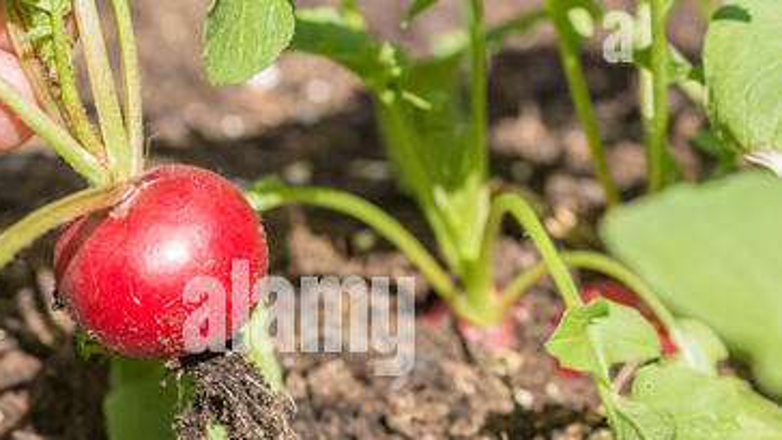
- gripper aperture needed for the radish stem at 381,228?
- around 0.004 meters
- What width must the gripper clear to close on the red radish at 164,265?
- around 0.032 meters
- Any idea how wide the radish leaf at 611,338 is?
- around 0.012 meters
